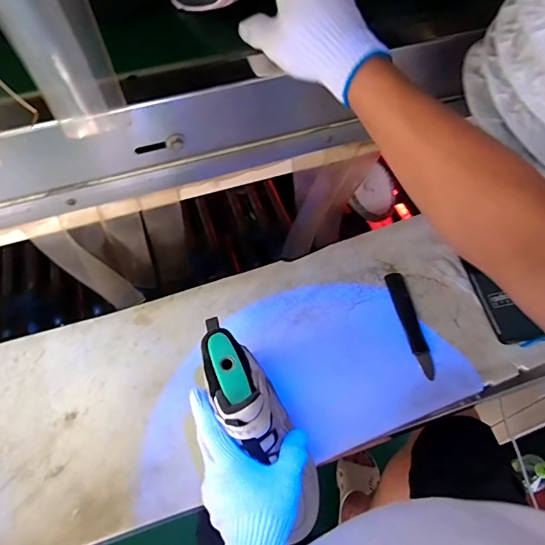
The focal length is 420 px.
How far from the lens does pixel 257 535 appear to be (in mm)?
423

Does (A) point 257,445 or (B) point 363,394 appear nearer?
(A) point 257,445

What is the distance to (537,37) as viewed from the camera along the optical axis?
1.182 feet

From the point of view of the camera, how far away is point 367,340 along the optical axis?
2.070ft

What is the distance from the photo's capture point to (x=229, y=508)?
439 millimetres

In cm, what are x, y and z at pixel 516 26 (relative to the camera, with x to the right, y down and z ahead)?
(22.1, -22.3, 38.3)

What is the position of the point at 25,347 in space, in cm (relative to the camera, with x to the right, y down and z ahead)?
(-36.2, 11.0, 62.1)

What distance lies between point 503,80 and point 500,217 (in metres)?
0.142

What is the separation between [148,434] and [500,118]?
1.795 feet

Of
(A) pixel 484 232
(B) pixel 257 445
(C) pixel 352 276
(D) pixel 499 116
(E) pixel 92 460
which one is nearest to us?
(A) pixel 484 232

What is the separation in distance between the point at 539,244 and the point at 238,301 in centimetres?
41.5

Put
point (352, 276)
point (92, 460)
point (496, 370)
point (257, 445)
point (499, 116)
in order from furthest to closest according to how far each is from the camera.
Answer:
point (352, 276) > point (496, 370) > point (92, 460) > point (257, 445) > point (499, 116)

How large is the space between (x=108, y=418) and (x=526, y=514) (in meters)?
0.483

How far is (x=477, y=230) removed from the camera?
0.375 meters

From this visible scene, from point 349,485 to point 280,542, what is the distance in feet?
2.423

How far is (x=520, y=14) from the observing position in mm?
377

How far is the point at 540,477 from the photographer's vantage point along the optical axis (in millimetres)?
991

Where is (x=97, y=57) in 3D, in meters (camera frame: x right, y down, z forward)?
(-0.139, -0.170, 0.335)

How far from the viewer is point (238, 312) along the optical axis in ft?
2.125

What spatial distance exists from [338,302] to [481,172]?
32.9 cm

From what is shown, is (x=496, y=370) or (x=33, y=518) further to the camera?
(x=496, y=370)

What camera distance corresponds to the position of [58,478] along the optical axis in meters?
0.526

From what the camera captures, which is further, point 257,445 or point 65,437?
point 65,437
